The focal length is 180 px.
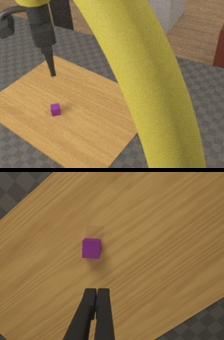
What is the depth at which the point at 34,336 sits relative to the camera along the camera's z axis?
0.908ft

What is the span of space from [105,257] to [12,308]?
16.1 centimetres

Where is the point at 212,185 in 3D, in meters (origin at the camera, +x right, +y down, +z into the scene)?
(0.126, -0.088, 0.224)

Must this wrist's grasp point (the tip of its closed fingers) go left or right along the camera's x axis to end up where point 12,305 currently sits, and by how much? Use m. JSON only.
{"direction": "left", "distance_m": 0.138}

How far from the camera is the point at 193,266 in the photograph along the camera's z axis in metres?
0.25

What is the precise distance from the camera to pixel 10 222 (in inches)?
9.11

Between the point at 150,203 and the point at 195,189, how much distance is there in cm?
5.9

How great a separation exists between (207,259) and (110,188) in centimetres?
16.4

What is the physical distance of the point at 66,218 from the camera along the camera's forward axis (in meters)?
0.23

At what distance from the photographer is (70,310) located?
266 mm

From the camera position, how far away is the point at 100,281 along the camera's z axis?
0.26m

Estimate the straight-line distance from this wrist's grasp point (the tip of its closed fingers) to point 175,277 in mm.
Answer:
156

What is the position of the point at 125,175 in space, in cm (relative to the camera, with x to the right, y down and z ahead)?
(1.7, -9.9, 22.0)

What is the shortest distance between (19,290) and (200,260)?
26.2 centimetres

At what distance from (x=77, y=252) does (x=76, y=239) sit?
18 millimetres

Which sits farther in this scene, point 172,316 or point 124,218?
point 172,316

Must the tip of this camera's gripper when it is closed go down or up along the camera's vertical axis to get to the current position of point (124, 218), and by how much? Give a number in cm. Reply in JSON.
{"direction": "up", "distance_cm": 8.0}

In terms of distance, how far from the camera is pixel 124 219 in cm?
23.3

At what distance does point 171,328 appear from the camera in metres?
0.28

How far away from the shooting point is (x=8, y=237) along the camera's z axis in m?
0.24

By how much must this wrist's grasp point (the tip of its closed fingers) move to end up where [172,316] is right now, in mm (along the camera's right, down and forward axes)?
(103, 62, 134)

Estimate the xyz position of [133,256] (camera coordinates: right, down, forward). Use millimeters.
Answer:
(30, 1, 246)

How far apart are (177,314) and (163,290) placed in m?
0.04

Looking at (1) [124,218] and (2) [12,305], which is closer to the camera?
(1) [124,218]

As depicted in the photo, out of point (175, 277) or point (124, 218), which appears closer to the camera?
point (124, 218)
